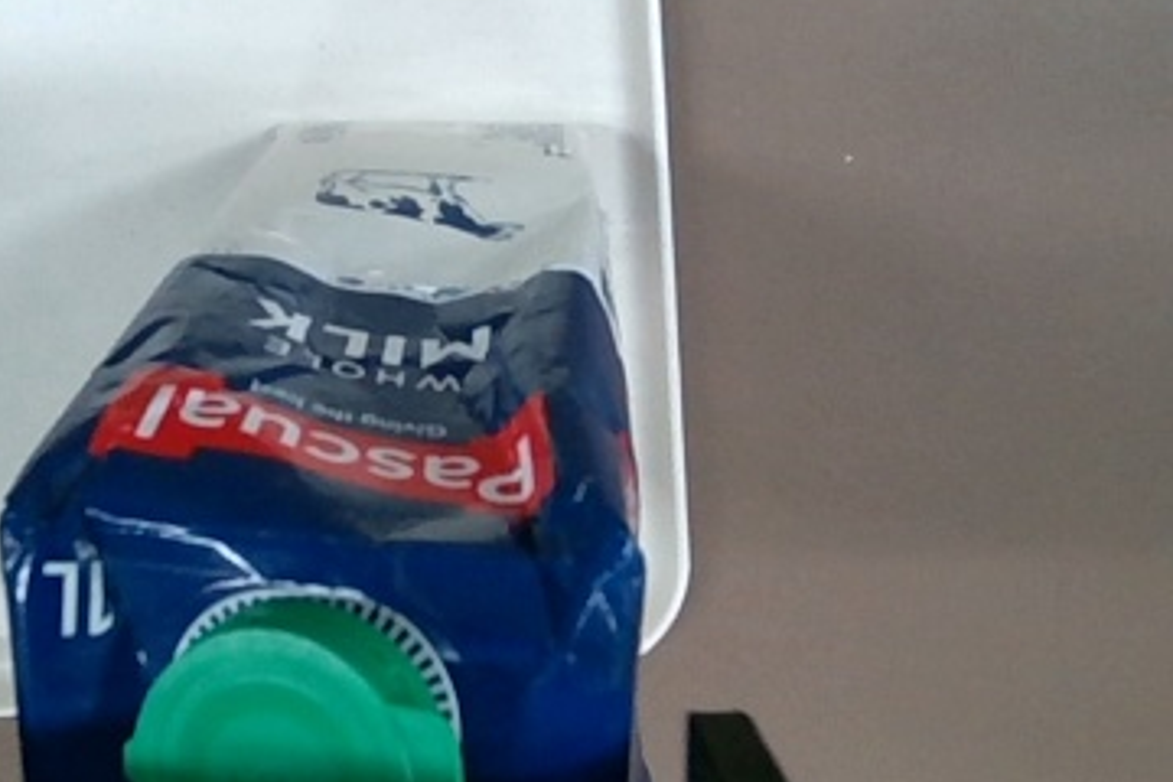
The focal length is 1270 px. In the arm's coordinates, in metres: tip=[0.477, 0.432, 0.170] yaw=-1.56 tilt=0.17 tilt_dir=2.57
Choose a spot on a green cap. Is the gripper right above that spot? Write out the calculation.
Green cap: at (298, 777)
Where the gripper would land: (319, 737)
Gap right in the picture ≈ 0.004 m
Gap up in the picture ≈ 0.022 m (measured in the arm's xy plane; from this camera angle, the point appears below the landing spot)
Picture right, in the arm's axes = (cos(yaw), sin(yaw)) = (cos(-1.56), sin(-1.56)) = (0.011, -1.000)
Picture up, in the arm's axes = (-sin(yaw), cos(yaw)) = (1.000, 0.011)
Move = gap right × picture right + gap up × picture up = 0.004 × (0.011, -1.000) + 0.022 × (1.000, 0.011) = (0.022, -0.004) m
New position = tip + move = (0.477, 0.432) + (0.022, -0.004) = (0.499, 0.428) m
Distance to move = √(0.022² + (-0.004)²) = 0.022 m
Lined up (within 0.02 m)? 0.022 ≥ 0.02, so no
